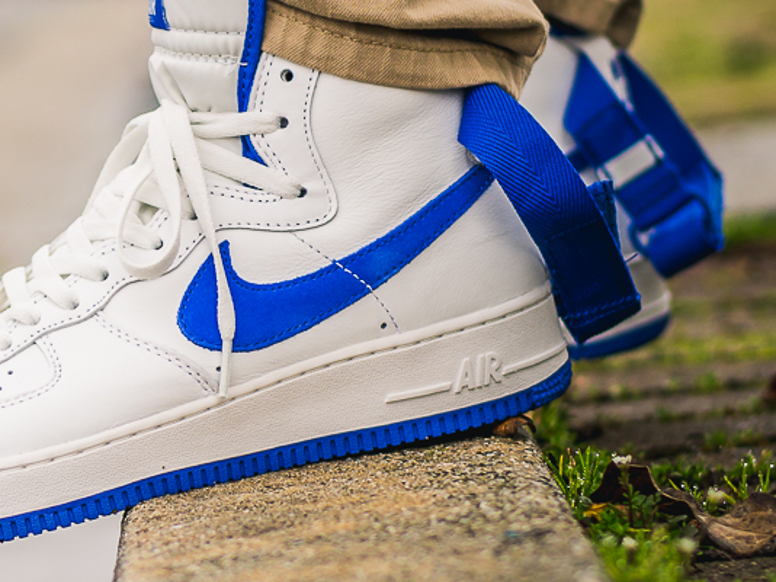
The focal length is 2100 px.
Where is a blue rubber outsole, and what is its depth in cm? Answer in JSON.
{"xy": [131, 494], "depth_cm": 78.5}
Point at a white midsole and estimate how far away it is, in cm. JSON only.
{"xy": [224, 425], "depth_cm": 78.0}
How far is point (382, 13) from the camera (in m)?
0.764
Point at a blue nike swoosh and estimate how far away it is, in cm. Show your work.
Location: (320, 285)
Opposite edges: (189, 338), (493, 177)
Size in pixels = √((493 − 189)² + (338 − 177)²) = 344 px
Real size ≈ 12.8 cm
Distance from the camera = focal length × real size / size in pixels = 2100 × 12.8 / 344 = 78.1 cm
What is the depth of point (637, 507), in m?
0.761
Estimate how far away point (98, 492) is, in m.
0.785
